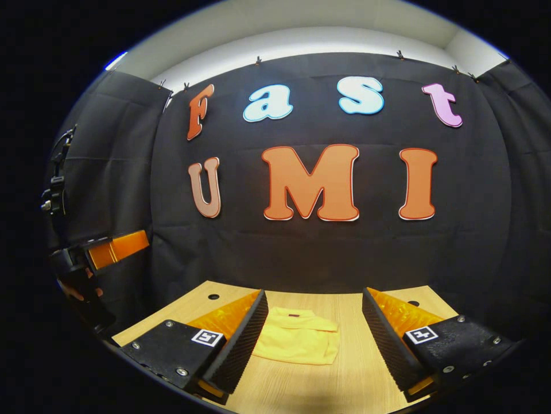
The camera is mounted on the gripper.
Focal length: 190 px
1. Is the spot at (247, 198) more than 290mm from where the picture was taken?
Yes
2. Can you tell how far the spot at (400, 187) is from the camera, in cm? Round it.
Roughly 52cm
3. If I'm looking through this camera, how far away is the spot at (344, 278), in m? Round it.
Roughly 0.66m
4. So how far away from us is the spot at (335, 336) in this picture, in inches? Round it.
Roughly 17in
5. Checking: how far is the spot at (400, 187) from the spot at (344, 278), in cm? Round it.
Roughly 46cm
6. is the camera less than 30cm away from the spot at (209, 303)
No
